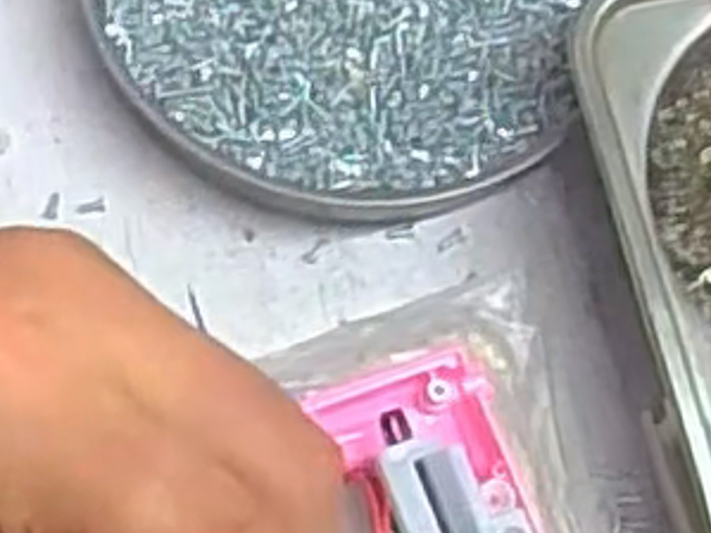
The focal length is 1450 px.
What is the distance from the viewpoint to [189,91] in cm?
34.5

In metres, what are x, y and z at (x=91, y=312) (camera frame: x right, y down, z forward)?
(-0.038, 0.007, 0.206)

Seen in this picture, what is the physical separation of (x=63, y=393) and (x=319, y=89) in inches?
6.70

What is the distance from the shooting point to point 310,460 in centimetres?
21.7

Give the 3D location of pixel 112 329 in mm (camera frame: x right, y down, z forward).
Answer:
(-35, 9, 206)

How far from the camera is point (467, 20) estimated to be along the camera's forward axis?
1.165 feet

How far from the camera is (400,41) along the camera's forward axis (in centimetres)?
35.3

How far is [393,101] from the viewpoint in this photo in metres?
0.348

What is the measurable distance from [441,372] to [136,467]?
11.3cm

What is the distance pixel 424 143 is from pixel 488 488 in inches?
3.81

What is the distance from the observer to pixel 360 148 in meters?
0.345

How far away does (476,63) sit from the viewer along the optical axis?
0.350 m

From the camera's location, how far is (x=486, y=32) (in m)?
0.354

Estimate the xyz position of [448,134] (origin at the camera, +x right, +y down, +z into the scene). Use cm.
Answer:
(2.2, -3.1, 34.4)

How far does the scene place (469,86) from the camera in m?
0.348
